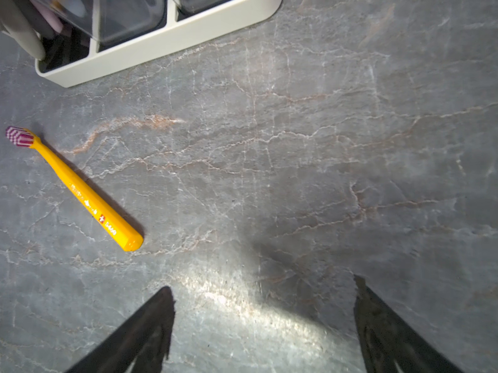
In the left-right direction, the yellow toothbrush at (21, 136) is displaced from the claw by 22.5 cm to the left.
Along where the gripper points, the separation between its tips and the yellow toothbrush at (21, 136) is 12.6 cm.
